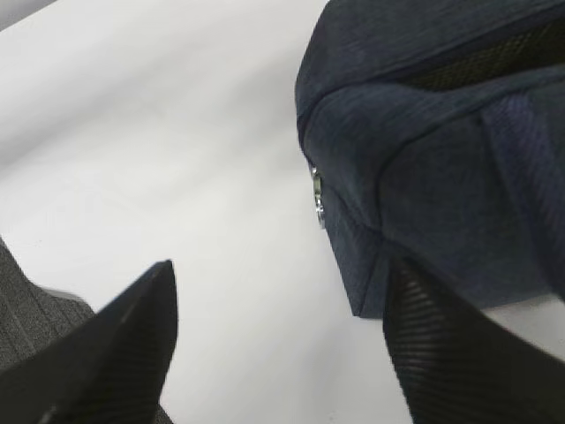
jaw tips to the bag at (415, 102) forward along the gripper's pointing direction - 6.6 centimetres
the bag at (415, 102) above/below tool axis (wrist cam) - up by 3.7 centimetres
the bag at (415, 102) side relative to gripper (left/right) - right
